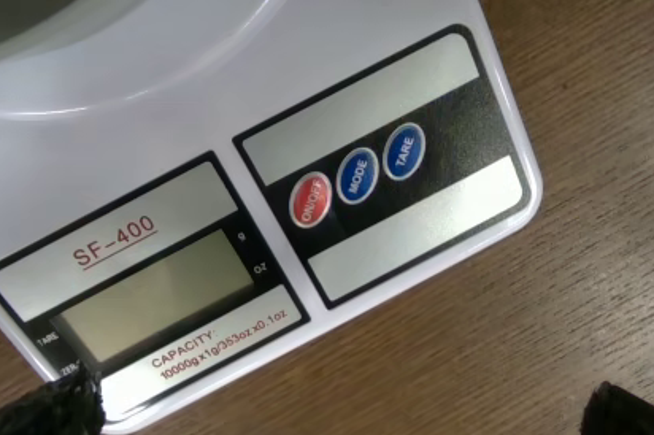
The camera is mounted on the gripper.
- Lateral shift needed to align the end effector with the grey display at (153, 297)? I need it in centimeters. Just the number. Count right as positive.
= -5.4
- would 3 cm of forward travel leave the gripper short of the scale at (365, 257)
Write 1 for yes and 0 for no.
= 1
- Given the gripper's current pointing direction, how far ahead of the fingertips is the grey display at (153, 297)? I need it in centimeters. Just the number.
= 4.7
